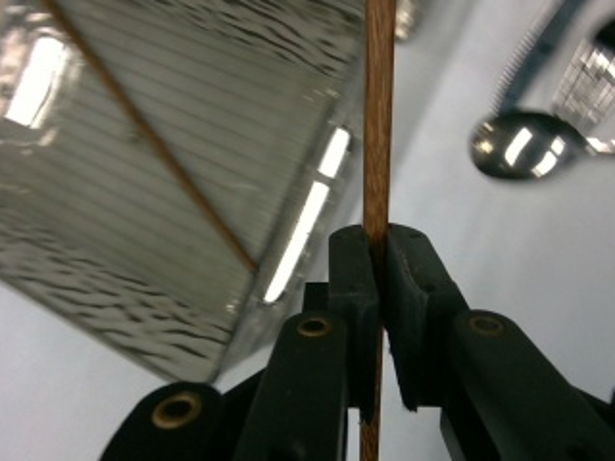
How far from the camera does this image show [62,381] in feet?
0.861

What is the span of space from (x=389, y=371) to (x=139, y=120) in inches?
8.05

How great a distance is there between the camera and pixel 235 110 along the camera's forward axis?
243 mm

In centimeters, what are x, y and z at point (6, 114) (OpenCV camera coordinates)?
(-19.4, -7.5, 28.4)

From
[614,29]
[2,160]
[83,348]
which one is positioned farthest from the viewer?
[2,160]

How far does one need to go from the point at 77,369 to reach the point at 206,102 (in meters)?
0.177

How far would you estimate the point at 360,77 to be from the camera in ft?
0.745

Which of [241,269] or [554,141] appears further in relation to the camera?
[241,269]

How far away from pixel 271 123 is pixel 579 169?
6.41 inches

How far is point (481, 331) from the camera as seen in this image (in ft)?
0.219

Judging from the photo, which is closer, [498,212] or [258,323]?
[498,212]

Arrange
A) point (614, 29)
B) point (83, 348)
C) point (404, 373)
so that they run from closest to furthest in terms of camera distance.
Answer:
point (404, 373) < point (614, 29) < point (83, 348)

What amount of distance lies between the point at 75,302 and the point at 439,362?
0.174 meters

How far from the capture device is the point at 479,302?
0.675ft

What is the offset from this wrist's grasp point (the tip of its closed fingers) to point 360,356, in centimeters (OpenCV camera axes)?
(-0.9, 1.5, -3.9)

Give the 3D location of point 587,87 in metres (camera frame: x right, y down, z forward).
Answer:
(0.135, -0.069, 0.189)

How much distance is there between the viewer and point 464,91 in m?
0.213

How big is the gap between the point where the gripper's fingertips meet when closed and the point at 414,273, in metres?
0.034

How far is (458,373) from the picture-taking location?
64 mm

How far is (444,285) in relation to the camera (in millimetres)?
74

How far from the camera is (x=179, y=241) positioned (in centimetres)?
24.8

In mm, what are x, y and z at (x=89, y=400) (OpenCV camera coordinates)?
(-129, 101, 257)

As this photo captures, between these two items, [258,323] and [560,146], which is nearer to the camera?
[560,146]

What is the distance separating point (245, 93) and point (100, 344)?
0.563ft

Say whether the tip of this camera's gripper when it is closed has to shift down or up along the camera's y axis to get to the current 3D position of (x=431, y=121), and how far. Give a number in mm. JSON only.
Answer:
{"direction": "up", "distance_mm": 65}

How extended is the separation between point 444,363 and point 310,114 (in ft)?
0.602

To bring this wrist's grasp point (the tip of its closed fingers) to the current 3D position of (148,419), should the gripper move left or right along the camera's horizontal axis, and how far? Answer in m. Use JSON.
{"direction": "left", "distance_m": 0.039}
